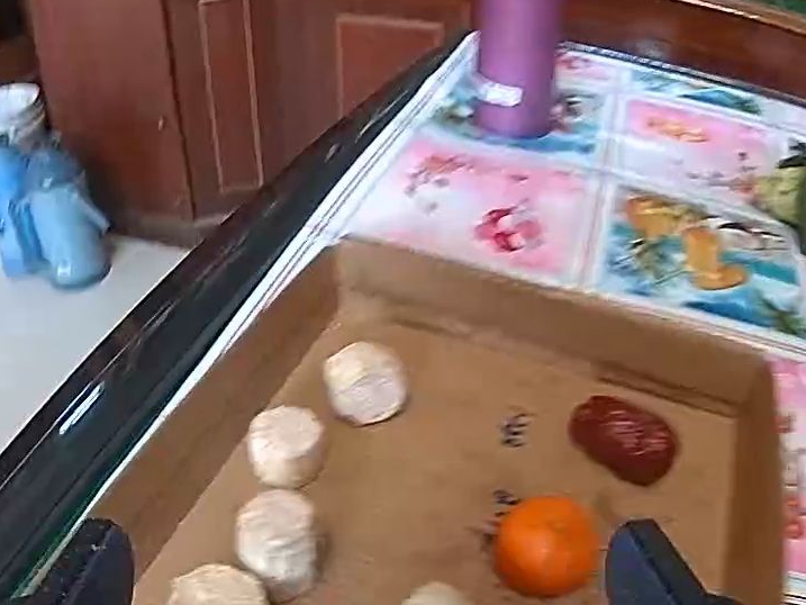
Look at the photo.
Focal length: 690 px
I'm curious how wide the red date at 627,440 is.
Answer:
Looks like 2.6 centimetres.
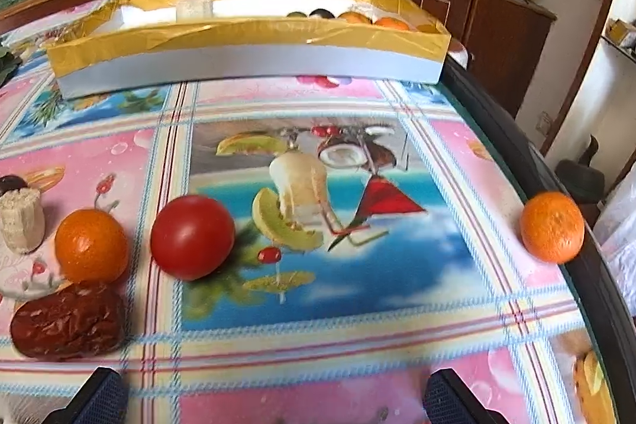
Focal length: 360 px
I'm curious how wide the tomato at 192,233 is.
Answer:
Looks like 2.9 centimetres.
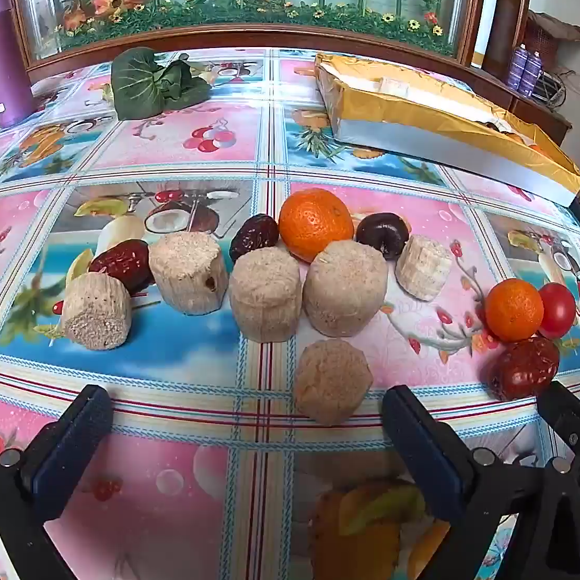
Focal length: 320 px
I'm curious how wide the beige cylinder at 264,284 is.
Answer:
Looks like 2.5 centimetres.
